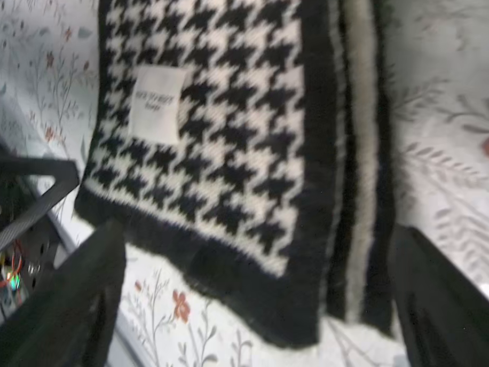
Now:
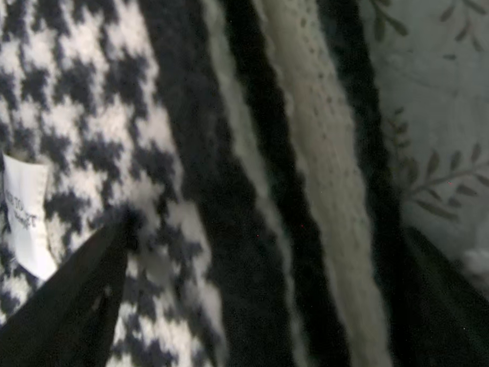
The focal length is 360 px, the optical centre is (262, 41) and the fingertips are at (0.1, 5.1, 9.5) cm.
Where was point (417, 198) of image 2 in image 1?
[395, 112]
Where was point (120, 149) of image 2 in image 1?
[254, 50]
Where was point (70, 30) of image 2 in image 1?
out of view
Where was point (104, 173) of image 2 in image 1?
[236, 66]
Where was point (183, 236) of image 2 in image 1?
[284, 90]
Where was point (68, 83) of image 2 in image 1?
[230, 16]
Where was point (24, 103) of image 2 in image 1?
[185, 31]
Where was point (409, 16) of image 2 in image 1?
[403, 18]
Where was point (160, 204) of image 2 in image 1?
[272, 77]
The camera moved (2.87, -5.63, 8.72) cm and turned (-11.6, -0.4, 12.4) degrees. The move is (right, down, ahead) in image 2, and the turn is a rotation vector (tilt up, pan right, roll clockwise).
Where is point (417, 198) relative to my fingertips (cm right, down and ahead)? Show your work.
Match in image 1: (395, 112)
Lens distortion: small
With the camera's turn undone = (395, 112) rotated by (11.6, 0.4, -12.4) degrees = (401, 9)
Parallax in y = 9 − 198 = -189 px
Pixels from centre = 9 − 41 = -32 px
Depth = (focal length × move down − pixels from centre × move ahead) ÷ parallax = (360 × (-5.63) − (-32) × 8.72) ÷ (-189) = (-2026.8 − (-279.04)) ÷ (-189) = -1747.76 ÷ (-189) = 9.2 cm
Right of the camera ≈ 4.0 cm
Down from the camera ≈ 3.8 cm
From the fingertips = (right, down, depth) − fingertips = (4.0, 3.8, 9.2) − (0.1, 5.1, 9.5) = (3.9, -1.3, -0.3) cm
Would the fingertips close on that exact spot? maybe
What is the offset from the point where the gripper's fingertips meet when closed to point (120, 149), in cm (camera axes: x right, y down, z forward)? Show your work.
Match in image 1: (254, 50)
Lens distortion: small
With the camera's turn undone = (254, 50) rotated by (11.6, 0.4, -12.4) degrees = (251, -22)
Parallax in y = -22 − 149 = -171 px
Pixels from centre = -22 − 41 = -63 px
Depth = (focal length × move down − pixels from centre × move ahead) ÷ parallax = (360 × (-5.63) − (-63) × 8.72) ÷ (-171) = (-2026.8 − (-549.36)) ÷ (-171) = -1477.44 ÷ (-171) = 8.6 cm
Right of the camera ≈ -3.4 cm
Down from the camera ≈ 2.4 cm
From the fingertips = (right, down, depth) − fingertips = (-3.4, 2.4, 8.6) − (0.1, 5.1, 9.5) = (-3.5, -2.7, -0.9) cm
Would the fingertips close on that exact spot? no
